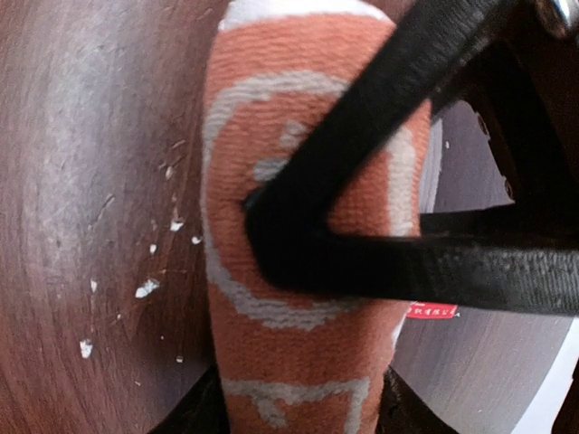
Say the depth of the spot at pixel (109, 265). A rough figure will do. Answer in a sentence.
The spot at pixel (109, 265) has a depth from the camera of 8 cm.
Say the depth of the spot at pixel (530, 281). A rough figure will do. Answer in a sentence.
The spot at pixel (530, 281) has a depth from the camera of 3 cm.
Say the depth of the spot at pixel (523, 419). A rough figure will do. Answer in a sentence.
The spot at pixel (523, 419) has a depth from the camera of 41 cm.
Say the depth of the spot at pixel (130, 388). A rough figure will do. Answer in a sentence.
The spot at pixel (130, 388) has a depth from the camera of 9 cm.
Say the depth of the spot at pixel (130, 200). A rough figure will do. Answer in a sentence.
The spot at pixel (130, 200) has a depth from the camera of 8 cm.
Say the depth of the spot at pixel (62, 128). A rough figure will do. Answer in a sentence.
The spot at pixel (62, 128) has a depth from the camera of 6 cm.
